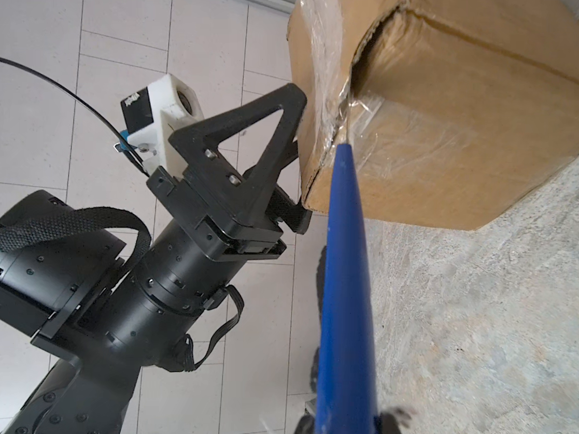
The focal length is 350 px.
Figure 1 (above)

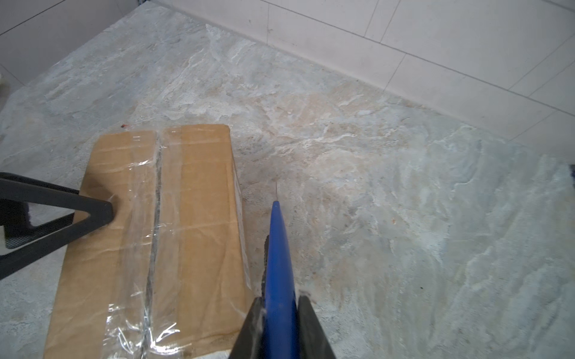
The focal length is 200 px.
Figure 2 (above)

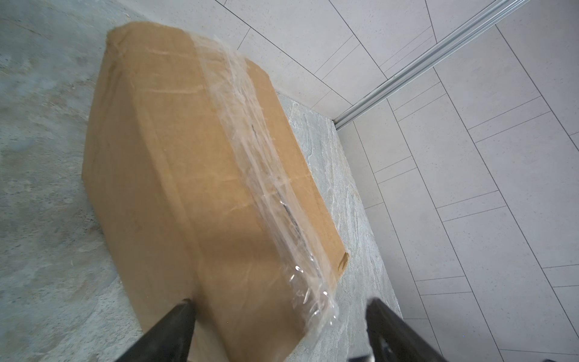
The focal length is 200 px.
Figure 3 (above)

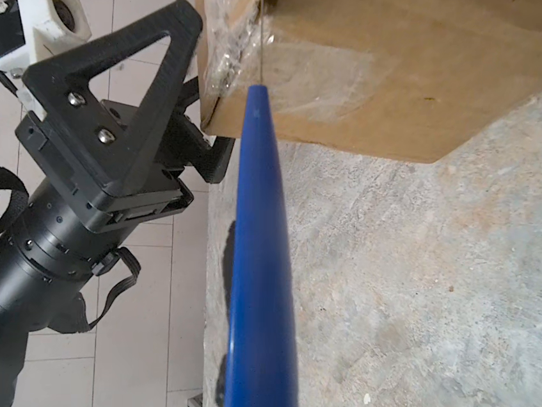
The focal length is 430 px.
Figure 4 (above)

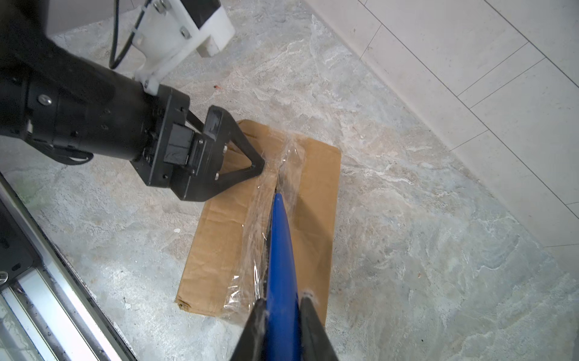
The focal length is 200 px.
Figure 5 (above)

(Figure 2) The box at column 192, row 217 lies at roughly 6.6 inches from the camera.
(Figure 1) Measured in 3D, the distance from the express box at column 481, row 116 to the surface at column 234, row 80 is 23.8 inches.
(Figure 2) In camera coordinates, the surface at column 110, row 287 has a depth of 5.6 inches.
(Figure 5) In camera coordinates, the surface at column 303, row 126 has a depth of 17.0 inches.
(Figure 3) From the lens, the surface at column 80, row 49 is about 9.4 inches away.
